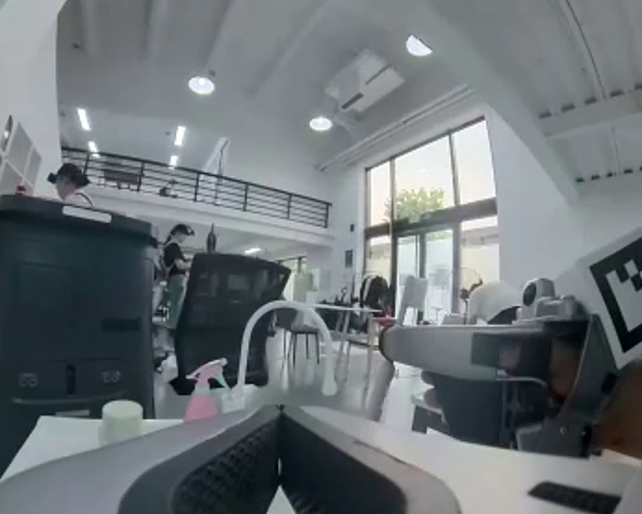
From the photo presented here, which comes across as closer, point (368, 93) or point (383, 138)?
point (368, 93)

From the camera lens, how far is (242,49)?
177.62 inches

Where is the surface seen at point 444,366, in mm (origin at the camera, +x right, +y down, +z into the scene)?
(75, 65, 158)

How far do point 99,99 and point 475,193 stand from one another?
757.7cm

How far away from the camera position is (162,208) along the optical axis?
496.8cm

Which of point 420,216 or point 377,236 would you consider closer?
point 420,216

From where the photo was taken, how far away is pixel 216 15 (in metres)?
3.831

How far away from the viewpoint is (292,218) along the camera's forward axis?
697.3 centimetres

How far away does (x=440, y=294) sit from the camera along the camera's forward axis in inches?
202.68

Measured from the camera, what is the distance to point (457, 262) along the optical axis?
16.315 feet

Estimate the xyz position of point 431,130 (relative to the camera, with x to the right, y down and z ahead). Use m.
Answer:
(2.299, -2.560, 5.412)

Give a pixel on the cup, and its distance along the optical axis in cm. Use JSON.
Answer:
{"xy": [121, 422], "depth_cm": 40.4}

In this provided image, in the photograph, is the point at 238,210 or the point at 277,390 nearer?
the point at 277,390

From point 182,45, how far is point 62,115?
3035 mm

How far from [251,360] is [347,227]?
5.929m

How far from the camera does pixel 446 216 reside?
520.3cm

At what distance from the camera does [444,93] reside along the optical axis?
14.959ft

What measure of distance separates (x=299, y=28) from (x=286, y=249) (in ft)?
16.106
